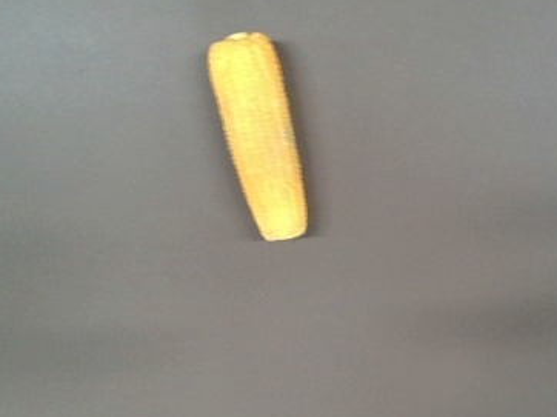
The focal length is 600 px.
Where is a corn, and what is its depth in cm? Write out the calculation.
Position in the image: (245, 66)
Endpoints: (236, 35), (282, 239)
Size in the image = √((282 - 236)² + (239 - 35)²) = 209 px
Actual size ≈ 15.2 cm
Depth = focal length · actual size / size in the image = 600 · 15.2 / 209 = 43.6 cm
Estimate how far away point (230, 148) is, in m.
0.48
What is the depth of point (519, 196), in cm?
49.0
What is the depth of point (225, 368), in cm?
54.0
